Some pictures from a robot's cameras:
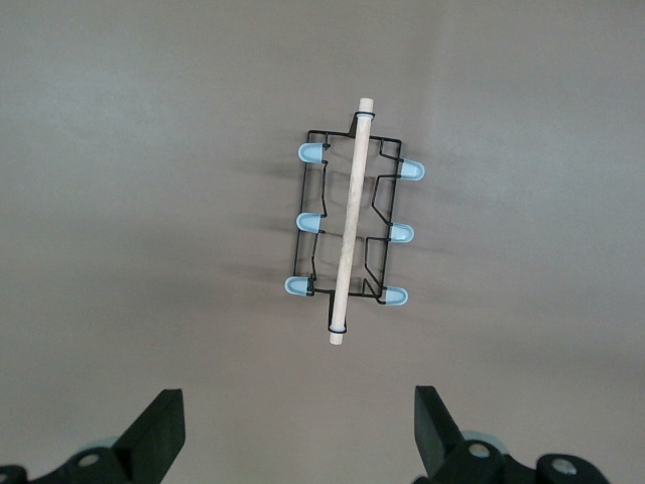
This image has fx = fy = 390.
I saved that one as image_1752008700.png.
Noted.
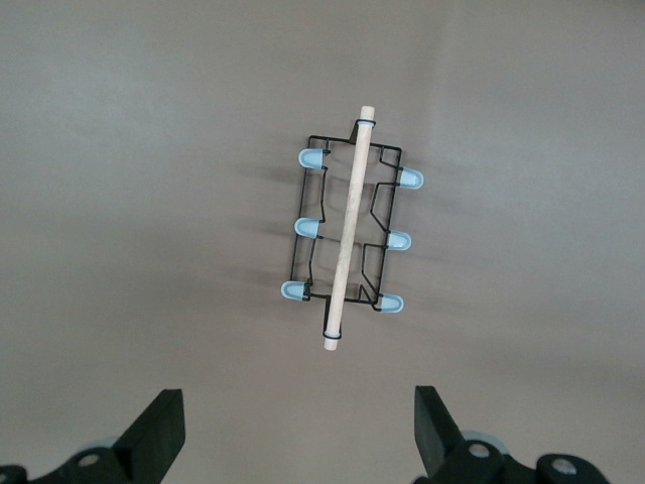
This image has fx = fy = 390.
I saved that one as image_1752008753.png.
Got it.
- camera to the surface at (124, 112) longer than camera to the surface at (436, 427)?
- yes
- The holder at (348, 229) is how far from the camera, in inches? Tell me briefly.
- The holder at (348, 229) sits about 16.0 in away.
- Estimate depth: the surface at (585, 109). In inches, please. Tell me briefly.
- The depth is 21.3 in.
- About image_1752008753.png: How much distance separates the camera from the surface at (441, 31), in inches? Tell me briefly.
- 20.9 in.
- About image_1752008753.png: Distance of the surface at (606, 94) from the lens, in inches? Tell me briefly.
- The camera is 21.2 in from the surface at (606, 94).
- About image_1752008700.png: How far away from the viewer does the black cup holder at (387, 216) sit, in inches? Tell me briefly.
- 22.2 in or so.
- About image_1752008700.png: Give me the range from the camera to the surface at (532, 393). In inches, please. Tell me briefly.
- I'd estimate 23.6 in.
